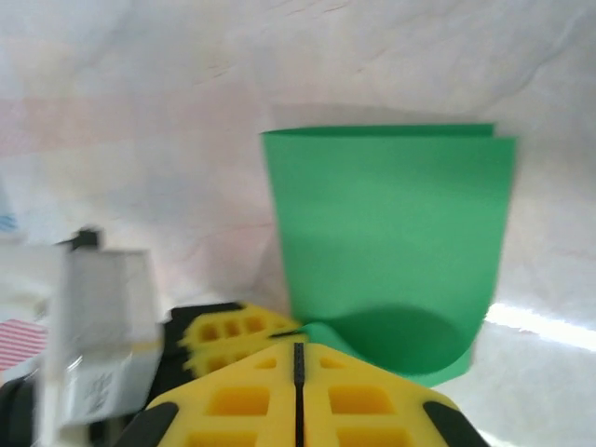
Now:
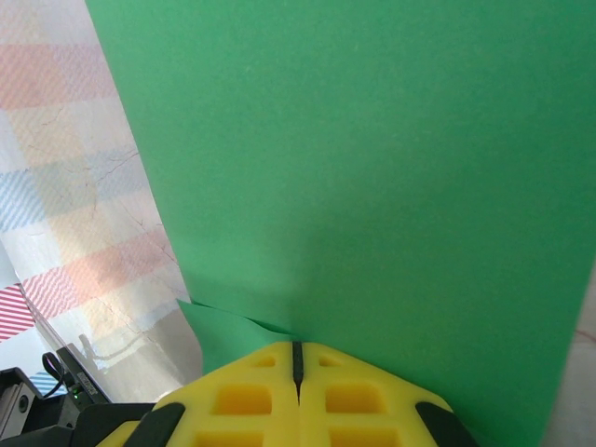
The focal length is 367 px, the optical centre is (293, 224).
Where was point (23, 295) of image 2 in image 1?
[43, 320]
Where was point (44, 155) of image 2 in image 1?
[144, 212]
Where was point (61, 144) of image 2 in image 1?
[171, 208]
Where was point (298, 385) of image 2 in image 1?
on the gripper
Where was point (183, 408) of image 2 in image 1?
on the gripper
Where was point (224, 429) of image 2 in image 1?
on the gripper
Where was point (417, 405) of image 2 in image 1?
on the gripper
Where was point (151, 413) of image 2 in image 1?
on the gripper
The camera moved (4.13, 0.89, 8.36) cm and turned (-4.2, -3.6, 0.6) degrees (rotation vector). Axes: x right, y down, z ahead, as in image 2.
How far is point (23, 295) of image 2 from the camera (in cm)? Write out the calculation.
Match in image 1: (43, 320)
Lens distortion: small
Without the rotation = (43, 320) rotated by (4.2, 3.6, -0.6) degrees = (80, 291)
Parallax in x = 80 - 23 = 57 px
Pixels from centre = 80 - 293 = -213 px
Depth = (focal length * move right - pixels from centre * move ahead) / parallax = (367 * 4.13 - (-213) * 8.36) / 57 = (1515.71 - (-1780.68)) / 57 = 3296.39 / 57 = 57.8 cm
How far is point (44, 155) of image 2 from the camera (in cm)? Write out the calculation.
Match in image 1: (144, 212)
Lens distortion: small
Without the rotation = (144, 212) rotated by (4.2, 3.6, -0.6) degrees = (169, 187)
Parallax in x = 169 - 44 = 125 px
Pixels from centre = 169 - 293 = -124 px
Depth = (focal length * move right - pixels from centre * move ahead) / parallax = (367 * 4.13 - (-124) * 8.36) / 125 = (1515.71 - (-1036.64)) / 125 = 2552.35 / 125 = 20.4 cm
